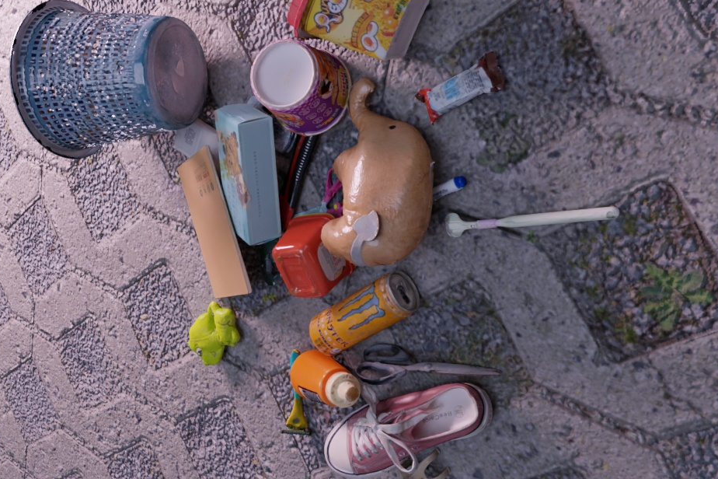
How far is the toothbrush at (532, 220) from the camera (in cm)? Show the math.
Edge pixels: (445, 223), (617, 217)
True span across the line of sight ≈ 18.8 cm
Span in the image = sqrt((617 - 445)^2 + (223 - 217)^2) = 172 px
Focal length ≈ 710 px
Depth = focal length * true span / span in the image = 710 * 18.8 / 172 = 77.6 cm
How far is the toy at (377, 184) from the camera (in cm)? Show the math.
Edge pixels: (368, 77), (337, 256)
True span across the line of sight ≈ 21.3 cm
Span in the image = sqrt((368 - 337)^2 + (256 - 77)^2) = 182 px
Depth = focal length * true span / span in the image = 710 * 21.3 / 182 = 83.1 cm
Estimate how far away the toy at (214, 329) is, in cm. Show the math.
Edge pixels: (232, 310), (192, 351)
True span across the line of sight ≈ 8.7 cm
Span in the image = sqrt((232 - 192)^2 + (351 - 310)^2) = 57 px
Depth = focal length * true span / span in the image = 710 * 8.7 / 57 = 108.4 cm
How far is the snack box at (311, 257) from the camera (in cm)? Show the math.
Edge pixels: (294, 217), (326, 294)
True span across the line of sight ≈ 10.6 cm
Span in the image = sqrt((326 - 294)^2 + (294 - 217)^2) = 83 px
Depth = focal length * true span / span in the image = 710 * 10.6 / 83 = 90.7 cm
